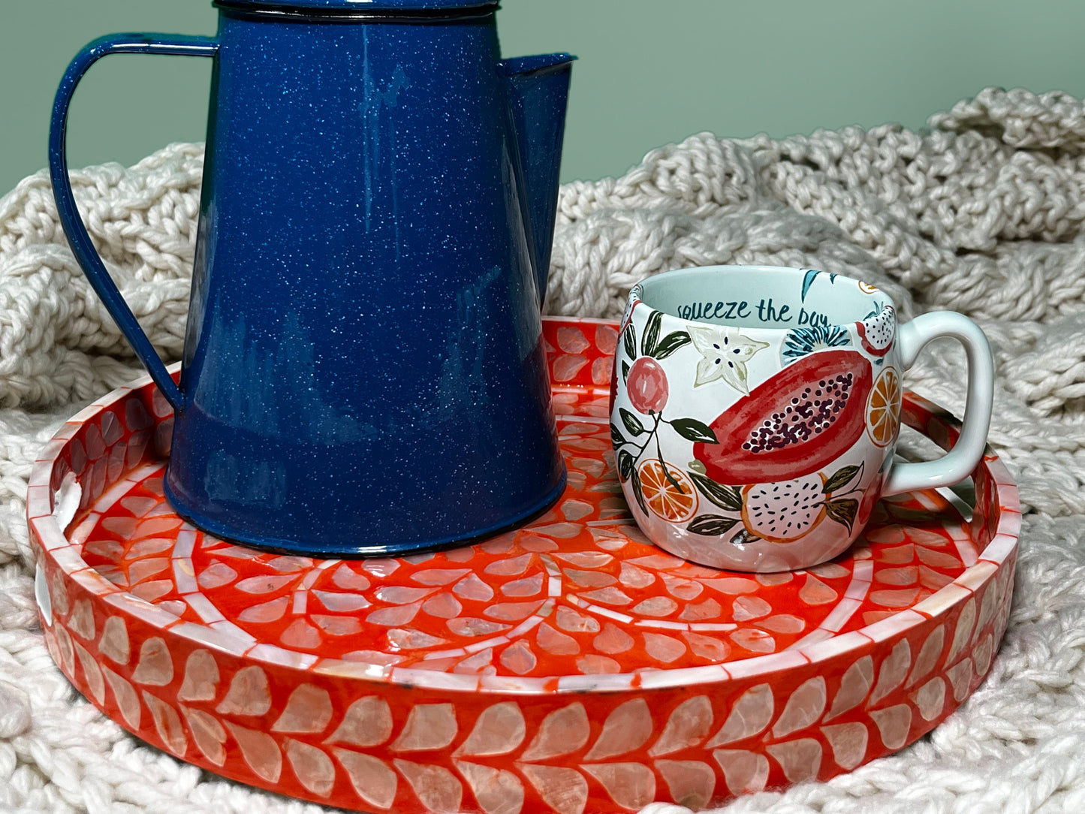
Work out how far the white ceramic mug near (774, 412) is from the point at (725, 688).
Approximately 9.8 centimeters
What's farther from the viewpoint: the coffee pot spout or the white ceramic mug?
The coffee pot spout
From where the camera stands, is the point at (725, 688) or the point at (690, 281) closer?
The point at (725, 688)
Could you estimate how far the point at (451, 242) is from the camera?
Approximately 62.9 centimeters
